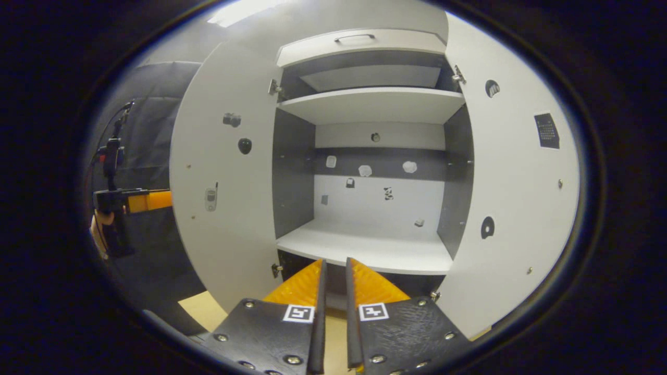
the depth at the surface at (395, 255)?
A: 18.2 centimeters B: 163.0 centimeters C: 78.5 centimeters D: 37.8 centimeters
D
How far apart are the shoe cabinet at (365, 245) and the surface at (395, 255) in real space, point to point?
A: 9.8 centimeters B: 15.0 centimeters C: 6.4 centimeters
A
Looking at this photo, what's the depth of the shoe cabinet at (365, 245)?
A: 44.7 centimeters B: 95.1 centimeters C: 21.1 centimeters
A
